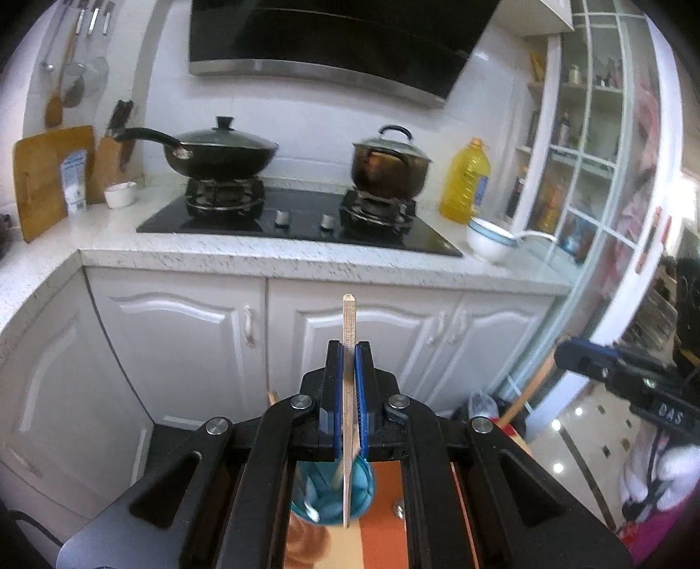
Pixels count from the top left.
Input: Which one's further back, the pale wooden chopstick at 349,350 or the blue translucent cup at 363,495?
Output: The blue translucent cup lies farther out.
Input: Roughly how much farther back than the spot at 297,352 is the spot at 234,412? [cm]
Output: 9.9 centimetres, approximately.
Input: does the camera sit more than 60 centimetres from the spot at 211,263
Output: no
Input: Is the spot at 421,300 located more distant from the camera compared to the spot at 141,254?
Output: yes
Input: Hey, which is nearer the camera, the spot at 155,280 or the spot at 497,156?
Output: Pretty sure it's the spot at 155,280.
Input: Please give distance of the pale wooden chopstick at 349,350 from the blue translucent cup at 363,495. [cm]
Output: Straight line: 27.5 centimetres.
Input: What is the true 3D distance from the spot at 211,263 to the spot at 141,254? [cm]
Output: Approximately 14.4 centimetres.
